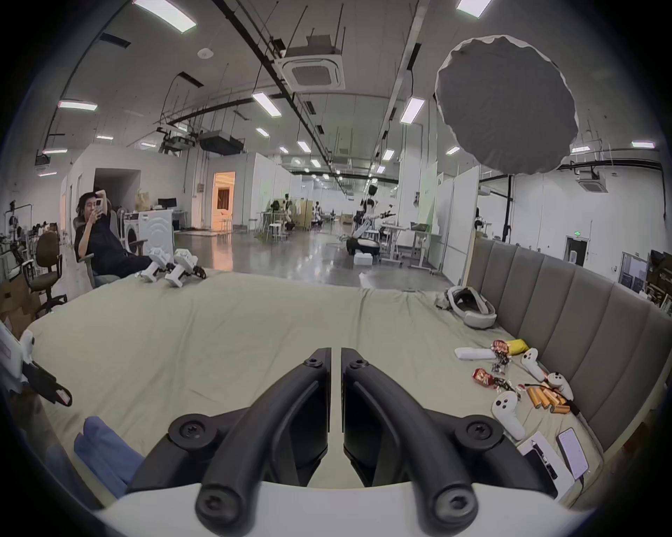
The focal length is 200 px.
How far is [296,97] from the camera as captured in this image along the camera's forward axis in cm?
405.2

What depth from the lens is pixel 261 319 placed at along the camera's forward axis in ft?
2.077

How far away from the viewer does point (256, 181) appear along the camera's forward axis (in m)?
6.384

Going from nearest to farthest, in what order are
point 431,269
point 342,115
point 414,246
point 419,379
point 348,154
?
point 419,379 < point 431,269 < point 414,246 < point 342,115 < point 348,154

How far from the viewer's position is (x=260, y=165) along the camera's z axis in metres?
6.404

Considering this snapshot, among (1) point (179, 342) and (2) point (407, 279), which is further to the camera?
(2) point (407, 279)

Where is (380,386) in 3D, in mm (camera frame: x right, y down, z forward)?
(18, 47, 69)

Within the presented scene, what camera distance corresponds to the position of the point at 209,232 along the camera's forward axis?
5.874 m

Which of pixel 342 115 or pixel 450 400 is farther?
pixel 342 115

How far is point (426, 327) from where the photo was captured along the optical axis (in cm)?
67.0

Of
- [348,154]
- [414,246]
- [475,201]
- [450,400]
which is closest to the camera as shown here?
[450,400]

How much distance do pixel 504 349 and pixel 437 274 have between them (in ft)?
10.508

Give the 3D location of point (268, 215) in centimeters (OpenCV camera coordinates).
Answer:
(-227.7, -180.4, 637.2)

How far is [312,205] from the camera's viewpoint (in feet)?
22.247

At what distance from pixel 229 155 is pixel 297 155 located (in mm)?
2714

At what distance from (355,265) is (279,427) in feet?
11.662

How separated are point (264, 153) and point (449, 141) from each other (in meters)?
6.877

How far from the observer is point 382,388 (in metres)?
0.068

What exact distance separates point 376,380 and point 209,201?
8338mm

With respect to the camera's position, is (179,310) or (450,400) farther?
(179,310)

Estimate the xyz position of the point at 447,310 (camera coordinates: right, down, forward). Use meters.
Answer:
(0.512, 0.190, 0.814)

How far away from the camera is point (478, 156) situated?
84.3 cm

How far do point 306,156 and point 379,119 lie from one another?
3.158 m
